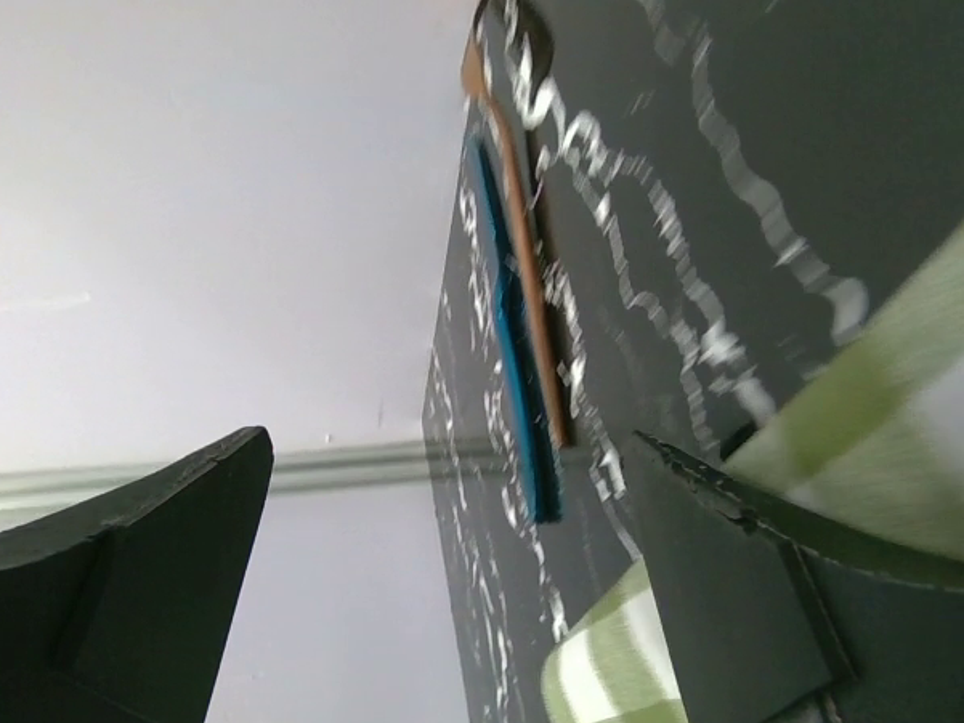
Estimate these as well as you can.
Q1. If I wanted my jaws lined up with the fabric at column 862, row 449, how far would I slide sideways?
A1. right: 2.6 in

